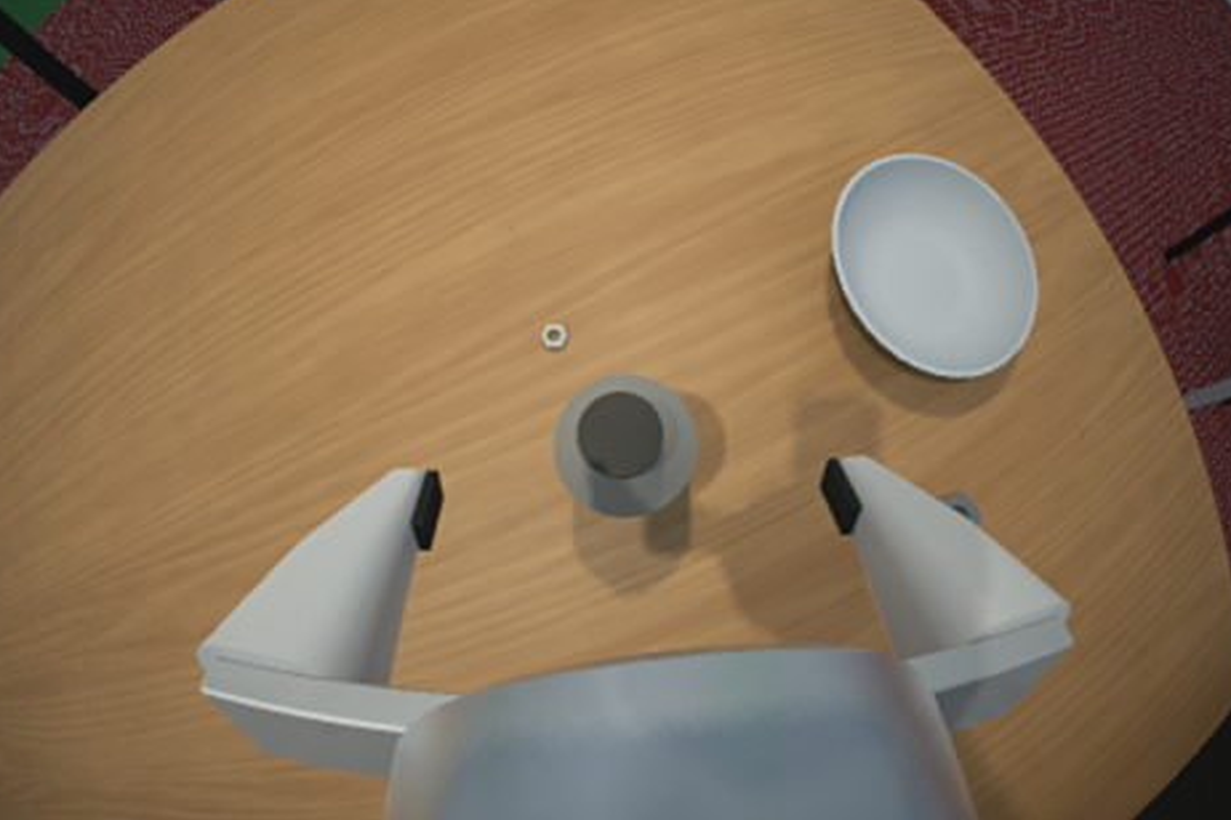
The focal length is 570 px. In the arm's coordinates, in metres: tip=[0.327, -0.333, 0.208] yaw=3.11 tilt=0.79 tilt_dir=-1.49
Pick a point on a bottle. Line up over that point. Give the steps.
Bottle: at (624, 445)
Where the gripper would land if lowered straight down: (644, 492)
Error right in the image ≈ -0.006 m
Error up in the image ≈ 0.015 m
Image right, in the arm's axes = (cos(yaw), sin(yaw)) = (cos(3.11), sin(3.11)) = (-1.000, 0.032)
Image up, in the arm's axes = (-sin(yaw), cos(yaw)) = (-0.032, -1.000)
Move = error right × image right + error up × image up = -0.006 × (-1.000, 0.032) + 0.015 × (-0.032, -1.000) = (0.006, -0.015) m
Target = tip + move = (0.327, -0.333) + (0.006, -0.015) = (0.333, -0.348) m
Distance to move = √(0.006² + (-0.015)²) = 0.016 m
Lined up before the move (within 0.02 m)? 0.016 < 0.02, so yes
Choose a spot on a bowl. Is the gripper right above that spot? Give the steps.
Bowl: at (933, 264)
Where the gripper would land if lowered straight down: (644, 492)
Error right in the image ≈ 0.193 m
Error up in the image ≈ 0.127 m
Image right, in the arm's axes = (cos(yaw), sin(yaw)) = (cos(3.11), sin(3.11)) = (-1.000, 0.032)
Image up, in the arm's axes = (-sin(yaw), cos(yaw)) = (-0.032, -1.000)
Move = error right × image right + error up × image up = 0.193 × (-1.000, 0.032) + 0.127 × (-0.032, -1.000) = (-0.197, -0.121) m
Target = tip + move = (0.327, -0.333) + (-0.197, -0.121) = (0.130, -0.454) m
Distance to move = √((-0.197)² + (-0.121)²) = 0.231 m
Lined up (within 0.02 m)? 0.231 ≥ 0.02, so no
